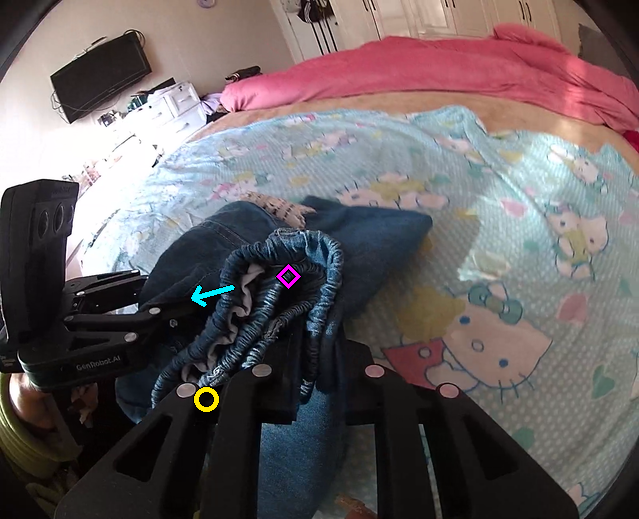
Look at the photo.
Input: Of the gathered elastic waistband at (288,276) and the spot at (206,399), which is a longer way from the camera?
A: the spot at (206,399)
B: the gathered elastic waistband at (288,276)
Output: B
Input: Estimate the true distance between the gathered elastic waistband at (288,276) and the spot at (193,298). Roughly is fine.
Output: 0.06 meters
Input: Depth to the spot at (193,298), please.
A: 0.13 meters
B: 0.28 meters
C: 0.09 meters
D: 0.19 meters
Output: A
